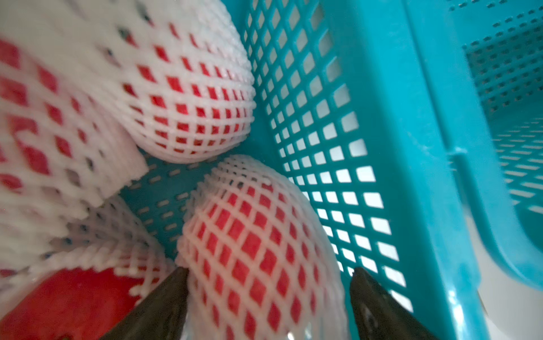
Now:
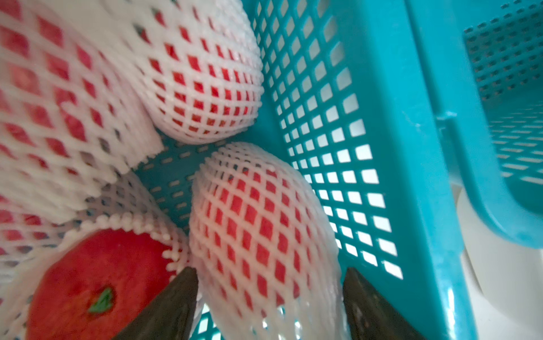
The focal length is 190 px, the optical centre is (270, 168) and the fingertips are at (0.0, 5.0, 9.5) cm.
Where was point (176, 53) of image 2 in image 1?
[152, 75]
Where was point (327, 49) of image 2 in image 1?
[323, 64]
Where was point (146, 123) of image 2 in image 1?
[125, 146]
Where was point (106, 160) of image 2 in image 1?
[75, 193]
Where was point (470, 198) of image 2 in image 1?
[483, 241]
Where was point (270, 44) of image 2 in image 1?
[262, 57]
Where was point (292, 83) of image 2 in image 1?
[285, 97]
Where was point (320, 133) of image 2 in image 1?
[317, 150]
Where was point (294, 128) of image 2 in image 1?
[289, 143]
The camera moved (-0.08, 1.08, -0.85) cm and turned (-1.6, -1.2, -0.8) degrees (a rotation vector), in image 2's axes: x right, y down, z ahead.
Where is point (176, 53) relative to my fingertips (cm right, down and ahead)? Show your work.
In image 1: (152, 75)
Lens distortion: small, but non-square pixels can throw off triangulation
Estimated depth ≈ 7.6 cm
Right of the camera ≈ -3.8 cm
Down from the camera ≈ -4.3 cm
From the fingertips = (right, down, depth) - fingertips = (-3.8, -4.3, 7.6) - (0.0, 5.0, 9.5) = (-3.8, -9.3, -1.9) cm
Between the fingers? no
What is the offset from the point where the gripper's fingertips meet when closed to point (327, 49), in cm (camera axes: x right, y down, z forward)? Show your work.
In image 1: (323, 64)
Lens distortion: small, but non-square pixels can throw off triangulation
Estimated depth ≈ 8.9 cm
Right of the camera ≈ 2.7 cm
Down from the camera ≈ -5.2 cm
From the fingertips = (right, down, depth) - fingertips = (2.7, -5.2, 8.9) - (0.0, 5.0, 9.5) = (2.7, -10.2, -0.6) cm
Between the fingers? no
